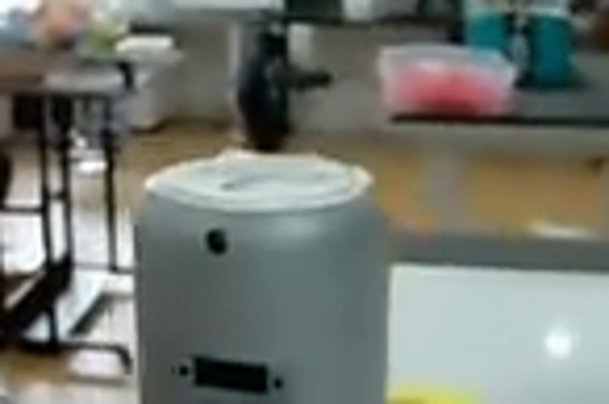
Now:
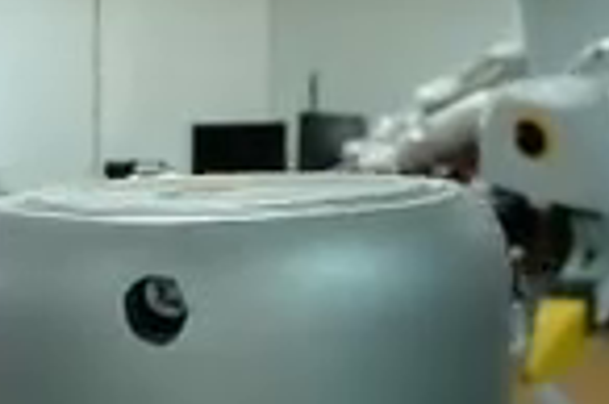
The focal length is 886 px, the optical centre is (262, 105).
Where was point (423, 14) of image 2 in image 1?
out of view
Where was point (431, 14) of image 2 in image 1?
out of view
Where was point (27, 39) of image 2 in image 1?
out of view
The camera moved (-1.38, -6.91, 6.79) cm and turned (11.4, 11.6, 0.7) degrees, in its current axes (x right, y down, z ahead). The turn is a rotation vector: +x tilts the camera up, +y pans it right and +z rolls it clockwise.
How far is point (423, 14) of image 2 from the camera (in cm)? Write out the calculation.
In image 1: out of view, so can't triangulate
Depth ≈ 503.6 cm
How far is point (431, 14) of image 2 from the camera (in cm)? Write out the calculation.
In image 1: out of view, so can't triangulate
Depth ≈ 503.5 cm
